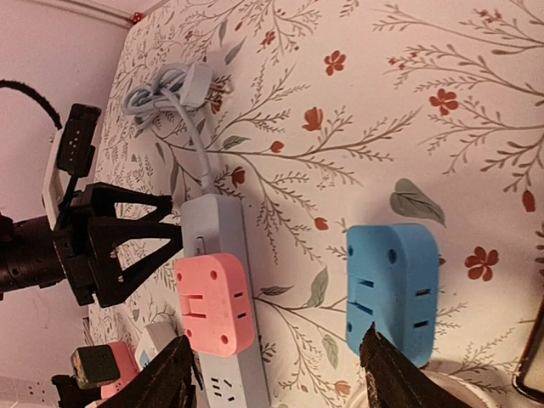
- How far would my fingertips travel in a straight line to get to the pink plug seen at x=212, y=286? Roughly is fine.
- Something like 8cm.
- Does the end effector have to travel left to line up with the blue cube adapter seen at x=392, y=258? Answer yes or no.
- no
- In the approach direction, what's the distance between the fingertips and the blue cube adapter? Roughly is fine.
- Something like 2cm.
- wrist view, how much up or down to line the jaws with the blue cube adapter? Roughly is fine.
- 2cm up in the tool frame.
